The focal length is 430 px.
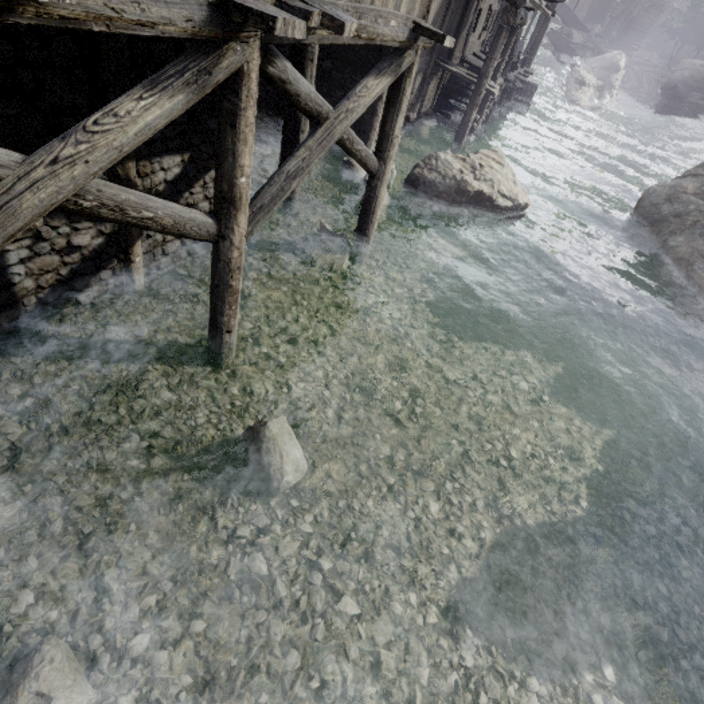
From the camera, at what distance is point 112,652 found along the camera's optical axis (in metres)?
4.00

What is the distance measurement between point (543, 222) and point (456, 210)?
4.91 meters

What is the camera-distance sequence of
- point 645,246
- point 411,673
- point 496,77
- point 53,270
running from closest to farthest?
point 411,673 → point 53,270 → point 645,246 → point 496,77

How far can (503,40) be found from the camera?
15122 millimetres

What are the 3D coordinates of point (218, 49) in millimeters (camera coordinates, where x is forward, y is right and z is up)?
(3983, -1242, 2792)

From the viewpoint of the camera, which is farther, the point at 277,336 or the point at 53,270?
the point at 277,336

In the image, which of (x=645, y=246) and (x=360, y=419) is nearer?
(x=360, y=419)

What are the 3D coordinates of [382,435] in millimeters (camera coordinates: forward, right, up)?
(6918, 473, -1360)

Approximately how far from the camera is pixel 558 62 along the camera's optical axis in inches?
2107

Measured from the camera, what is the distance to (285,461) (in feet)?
18.1

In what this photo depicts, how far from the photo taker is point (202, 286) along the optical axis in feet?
26.2

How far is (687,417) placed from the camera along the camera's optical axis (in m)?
9.56

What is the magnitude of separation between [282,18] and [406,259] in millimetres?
7786

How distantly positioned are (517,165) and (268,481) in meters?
19.5

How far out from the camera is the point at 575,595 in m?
5.89

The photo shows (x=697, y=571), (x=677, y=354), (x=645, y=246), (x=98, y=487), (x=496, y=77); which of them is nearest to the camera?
(x=98, y=487)

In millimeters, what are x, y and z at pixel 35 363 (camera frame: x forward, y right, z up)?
(5826, -4413, -164)

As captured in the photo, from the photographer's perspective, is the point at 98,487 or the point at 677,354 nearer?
the point at 98,487

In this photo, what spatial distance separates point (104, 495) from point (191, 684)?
226 centimetres

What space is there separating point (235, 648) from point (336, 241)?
8.05 meters

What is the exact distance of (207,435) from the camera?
19.0ft

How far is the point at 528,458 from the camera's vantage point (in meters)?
7.49

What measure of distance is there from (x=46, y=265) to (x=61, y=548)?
3.79 meters
